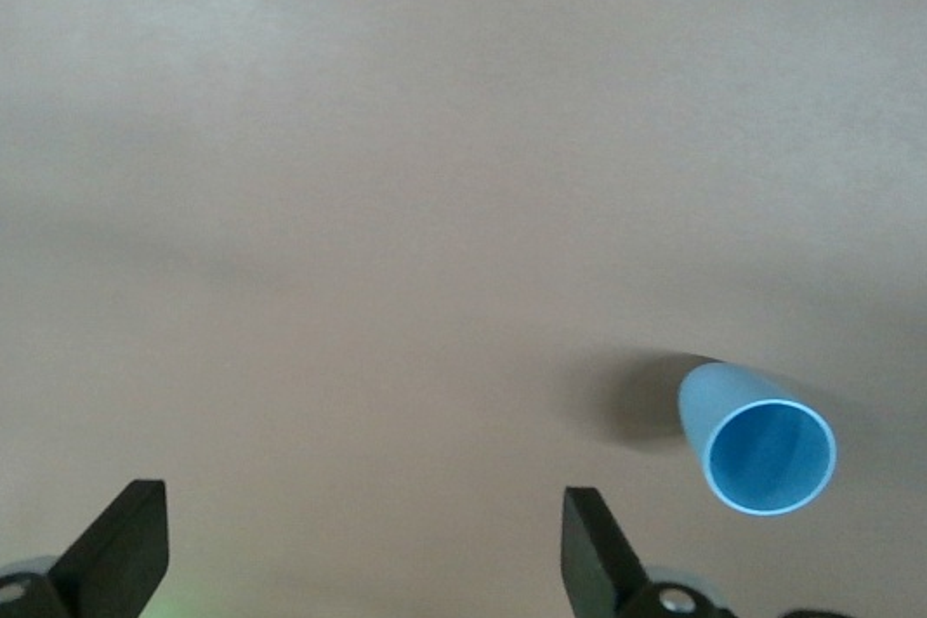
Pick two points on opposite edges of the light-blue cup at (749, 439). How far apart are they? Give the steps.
Physical span ≈ 7.6 cm
Edge pixels: (715, 491), (782, 390)
Span in pixels = √((782 - 715)² + (491 - 390)²) = 121 px
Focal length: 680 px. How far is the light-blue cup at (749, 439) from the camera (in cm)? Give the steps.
Distance from the camera = focal length × physical span / span in pixels = 680 × 7.6 / 121 = 42.7 cm
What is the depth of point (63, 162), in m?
0.538
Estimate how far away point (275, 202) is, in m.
0.524
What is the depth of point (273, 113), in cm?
51.0
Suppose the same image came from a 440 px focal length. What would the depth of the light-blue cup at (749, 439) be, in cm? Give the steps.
Distance from the camera = focal length × physical span / span in pixels = 440 × 7.6 / 121 = 27.6 cm
